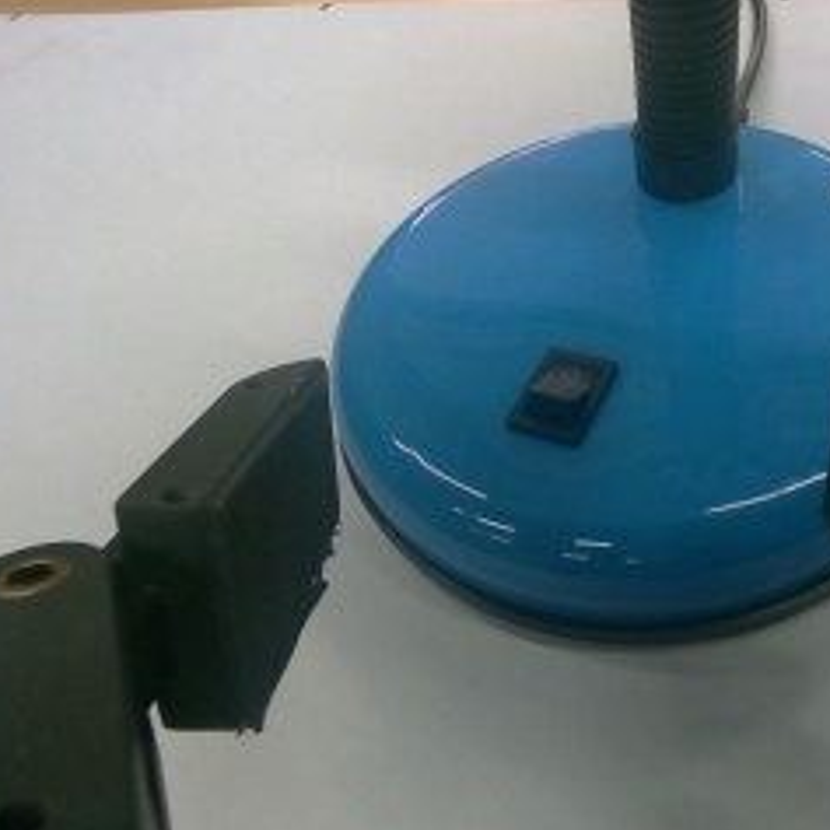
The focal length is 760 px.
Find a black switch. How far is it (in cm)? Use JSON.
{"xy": [572, 376], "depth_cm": 14.9}
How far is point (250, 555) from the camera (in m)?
0.07
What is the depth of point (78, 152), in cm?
30.2
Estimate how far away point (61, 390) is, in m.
0.21
